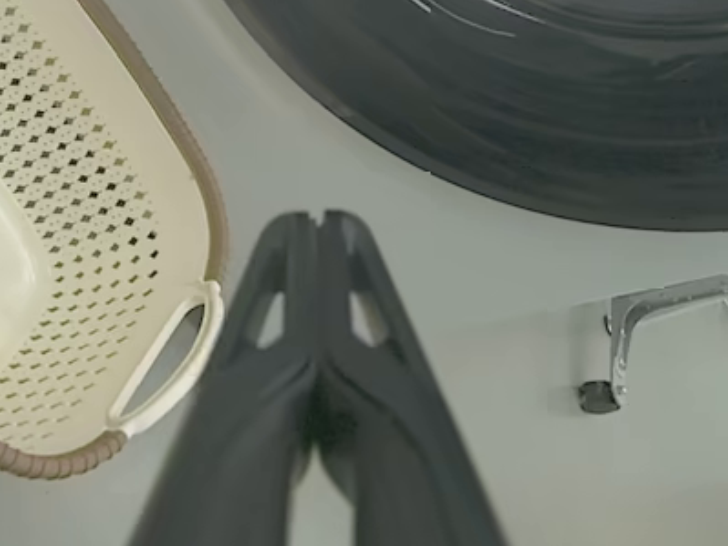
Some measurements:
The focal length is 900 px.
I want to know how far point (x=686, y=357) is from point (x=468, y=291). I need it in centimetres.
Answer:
They're about 153.7 centimetres apart.
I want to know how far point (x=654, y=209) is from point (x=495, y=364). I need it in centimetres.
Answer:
They're about 71.7 centimetres apart.
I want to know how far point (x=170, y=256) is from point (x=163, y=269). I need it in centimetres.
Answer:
They're about 0.9 centimetres apart.
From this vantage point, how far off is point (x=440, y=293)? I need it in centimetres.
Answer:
I'd say 60.4 centimetres.
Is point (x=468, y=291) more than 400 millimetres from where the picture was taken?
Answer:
Yes.
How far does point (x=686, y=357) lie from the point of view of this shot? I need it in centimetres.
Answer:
198.8 centimetres or so.
